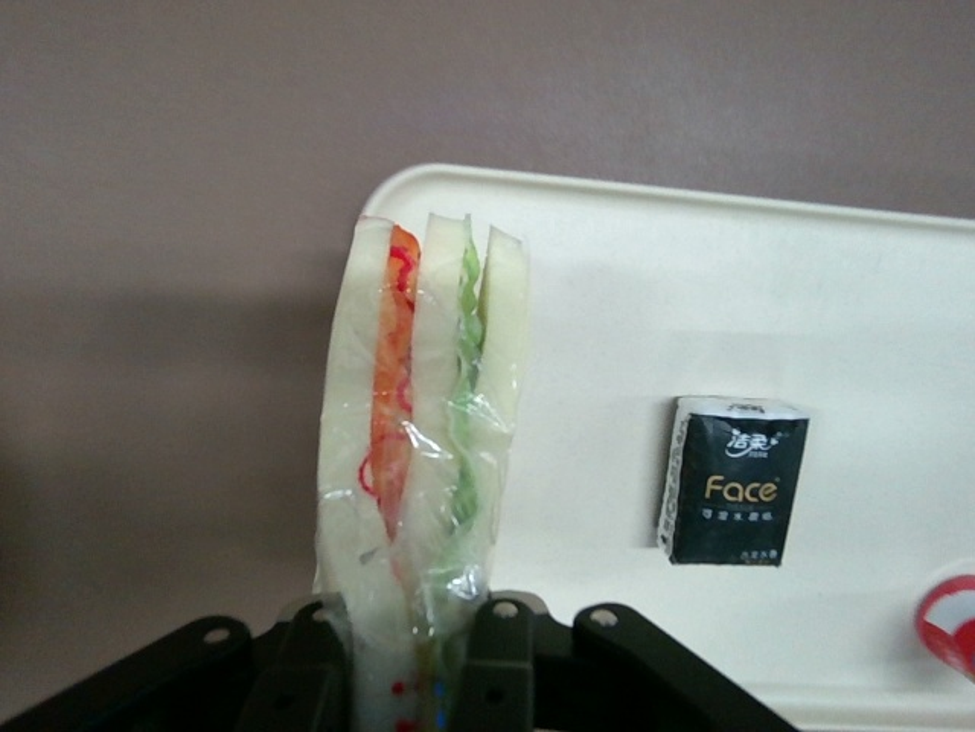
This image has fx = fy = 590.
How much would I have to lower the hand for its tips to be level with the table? 12.1cm.
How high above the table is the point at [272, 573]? 0.0cm.
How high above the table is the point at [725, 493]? 2.5cm.
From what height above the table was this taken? 26.9cm.
